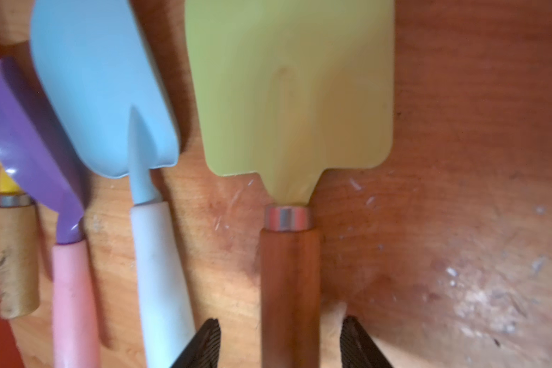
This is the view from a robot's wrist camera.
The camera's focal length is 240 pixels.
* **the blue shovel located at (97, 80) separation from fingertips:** 5.2 inches
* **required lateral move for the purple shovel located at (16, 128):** Left
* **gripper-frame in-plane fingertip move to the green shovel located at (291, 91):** Right 0.1 inches; up 3.2 inches
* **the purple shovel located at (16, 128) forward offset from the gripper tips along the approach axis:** 2.7 inches
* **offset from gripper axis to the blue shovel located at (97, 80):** Left 3.4 inches; up 3.3 inches
